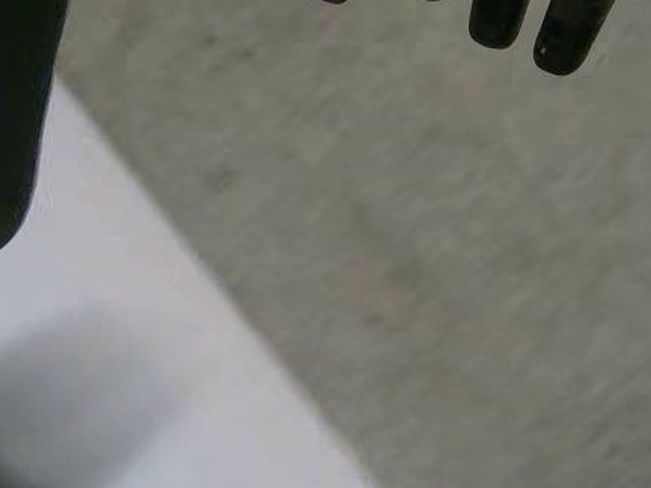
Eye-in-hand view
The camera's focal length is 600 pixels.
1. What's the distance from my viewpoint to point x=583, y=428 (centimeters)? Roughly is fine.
58
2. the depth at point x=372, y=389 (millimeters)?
602
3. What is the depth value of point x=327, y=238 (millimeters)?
583
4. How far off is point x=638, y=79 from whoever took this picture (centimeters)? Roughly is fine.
52
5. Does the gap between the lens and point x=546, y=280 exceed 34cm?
Yep.
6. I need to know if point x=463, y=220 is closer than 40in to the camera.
Yep.
